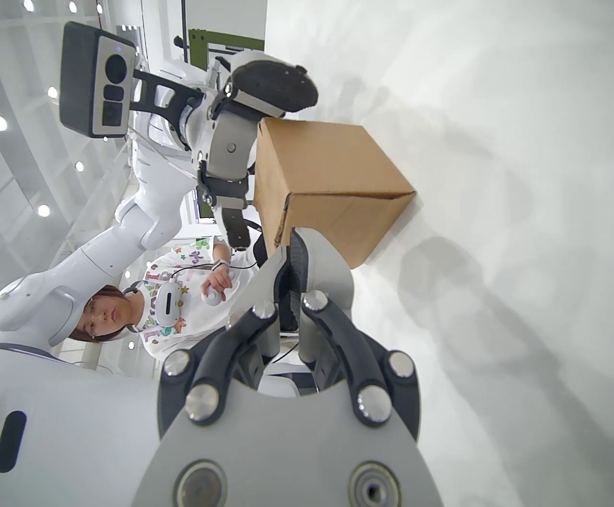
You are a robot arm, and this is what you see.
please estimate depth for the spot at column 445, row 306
~12.3cm
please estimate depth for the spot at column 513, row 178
~8.7cm
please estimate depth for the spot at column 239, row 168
~21.2cm
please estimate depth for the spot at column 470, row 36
~9.4cm
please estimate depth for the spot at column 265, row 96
~15.7cm
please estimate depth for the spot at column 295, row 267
~11.0cm
